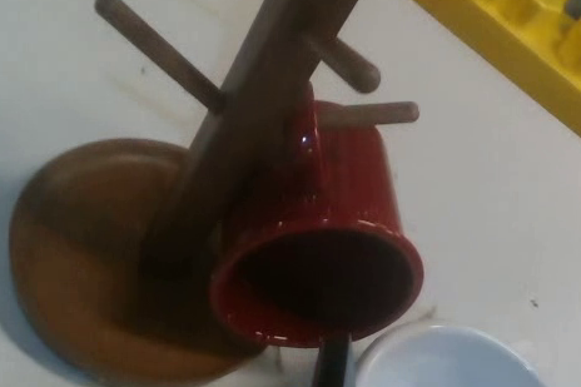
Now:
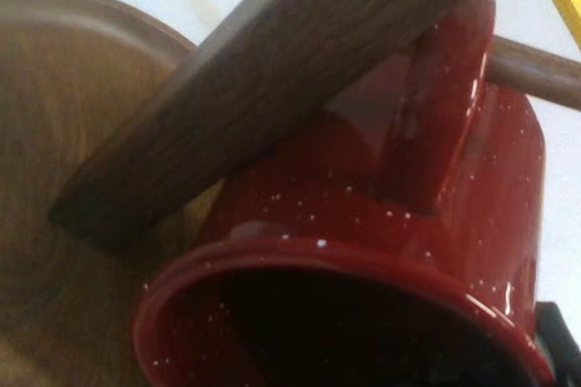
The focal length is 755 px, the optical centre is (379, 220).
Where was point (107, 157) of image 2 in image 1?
[160, 228]
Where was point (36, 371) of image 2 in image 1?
[167, 348]
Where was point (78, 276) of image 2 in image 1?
[166, 295]
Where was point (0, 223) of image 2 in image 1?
[117, 282]
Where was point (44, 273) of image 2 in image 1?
[149, 299]
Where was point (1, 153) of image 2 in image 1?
[102, 247]
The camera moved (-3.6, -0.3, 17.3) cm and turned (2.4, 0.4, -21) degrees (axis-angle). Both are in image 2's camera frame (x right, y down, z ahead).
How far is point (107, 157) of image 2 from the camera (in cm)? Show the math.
In image 1: (160, 228)
Lens distortion: small
With the camera's turn undone = (160, 228) rotated by (-2.4, -0.4, 21) degrees = (161, 179)
Parallax in x = 161 - 107 = 54 px
Pixels from centre = 161 - 379 = -218 px
Depth = (focal length × move right - pixels from centre × move ahead) / parallax = (755 × (-3.6) - (-218) × 17.3) / 54 = (-2718 - (-3771.4)) / 54 = 1053.4 / 54 = 19.5 cm
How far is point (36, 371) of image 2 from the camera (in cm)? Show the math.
In image 1: (167, 348)
Lens distortion: small
With the camera's turn undone = (167, 348) rotated by (-2.4, -0.4, 21) degrees = (122, 294)
Parallax in x = 122 - 36 = 86 px
Pixels from centre = 122 - 379 = -257 px
Depth = (focal length × move right - pixels from centre × move ahead) / parallax = (755 × (-3.6) - (-257) × 17.3) / 86 = (-2718 - (-4446.1)) / 86 = 1728.1 / 86 = 20.1 cm
